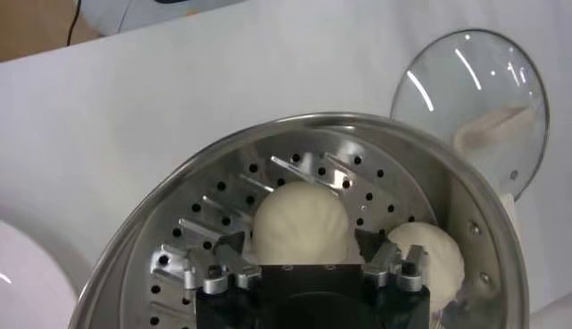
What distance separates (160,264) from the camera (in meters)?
0.229

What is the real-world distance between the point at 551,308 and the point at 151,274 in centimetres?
65.0

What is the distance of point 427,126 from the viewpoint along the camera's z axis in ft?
1.405

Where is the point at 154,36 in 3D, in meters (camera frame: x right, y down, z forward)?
(-0.155, -0.154, 0.336)

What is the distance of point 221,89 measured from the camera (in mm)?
358

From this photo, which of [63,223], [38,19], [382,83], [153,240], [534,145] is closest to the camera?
[153,240]

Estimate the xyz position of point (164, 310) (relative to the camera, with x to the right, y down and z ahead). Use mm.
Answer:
(-100, 113, 234)

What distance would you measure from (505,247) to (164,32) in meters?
0.390

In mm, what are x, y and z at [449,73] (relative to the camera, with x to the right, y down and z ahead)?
(238, -142, 432)

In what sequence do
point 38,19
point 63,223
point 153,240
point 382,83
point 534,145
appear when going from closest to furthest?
point 153,240 → point 63,223 → point 382,83 → point 534,145 → point 38,19

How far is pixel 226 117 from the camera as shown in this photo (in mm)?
362

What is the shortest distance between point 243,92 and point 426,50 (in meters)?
0.272

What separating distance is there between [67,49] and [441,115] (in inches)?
19.01

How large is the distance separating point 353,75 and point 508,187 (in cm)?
32.0

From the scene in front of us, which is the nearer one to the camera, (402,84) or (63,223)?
(63,223)

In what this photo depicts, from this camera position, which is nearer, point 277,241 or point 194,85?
point 277,241

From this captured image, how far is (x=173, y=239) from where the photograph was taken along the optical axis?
22.4 cm

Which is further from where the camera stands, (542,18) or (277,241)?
(542,18)

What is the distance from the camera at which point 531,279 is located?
499mm

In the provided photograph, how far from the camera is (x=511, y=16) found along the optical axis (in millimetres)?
452

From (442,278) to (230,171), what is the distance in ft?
0.631

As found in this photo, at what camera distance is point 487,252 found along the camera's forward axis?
22.3cm

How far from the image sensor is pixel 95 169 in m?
0.332
